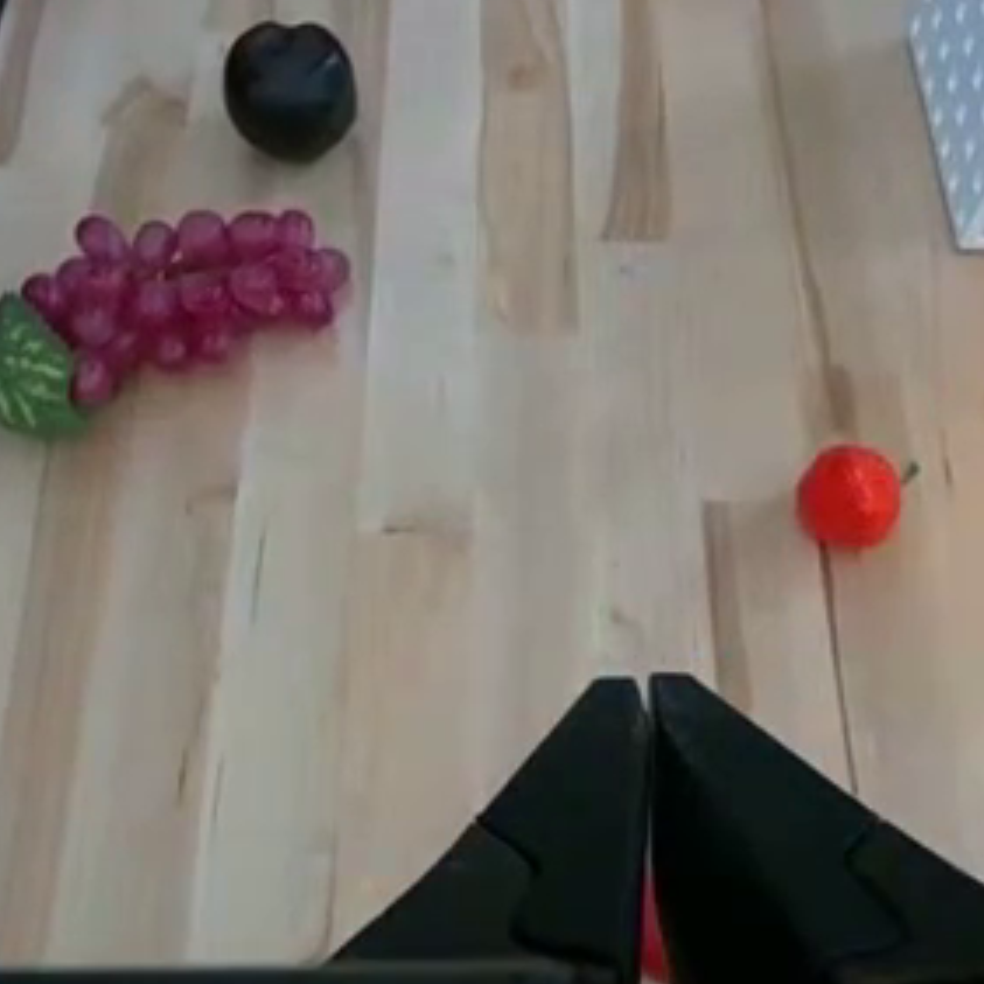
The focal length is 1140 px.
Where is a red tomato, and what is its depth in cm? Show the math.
Location: (849, 488)
Edges: (850, 446), (850, 548)
Span in the image = 548 - 446 = 102 px
Actual span ≈ 3.7 cm
Depth = focal length * actual span / span in the image = 1140 * 3.7 / 102 = 41.4 cm
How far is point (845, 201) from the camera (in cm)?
51.2
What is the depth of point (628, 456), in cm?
44.9
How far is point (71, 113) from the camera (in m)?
0.519
